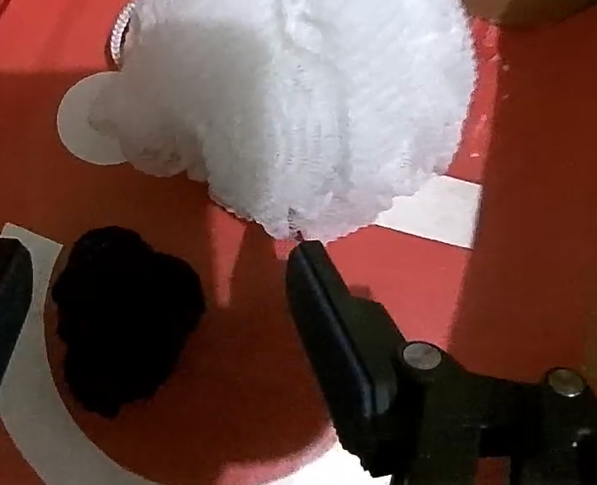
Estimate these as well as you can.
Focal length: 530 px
At what distance from the camera does the point at <359, 243> appear (centimeters)? Leave out the unit.
15.6
At what distance from the camera does the point at <408, 259> appear (centimeters)? Leave out the unit.
15.7
At what distance from the camera does the point at <189, 37> appear (centimeters)? Leave out the unit.
9.7
At what distance from the camera does the point at <443, 363> appear (centimeters)? Leave out the unit.
9.0
At what distance from the camera does the point at <590, 112> appear (centimeters)? Leave out the unit.
14.7
At what distance from the camera does the point at <228, 338> appear (centimeters)? Leave out the unit.
14.6
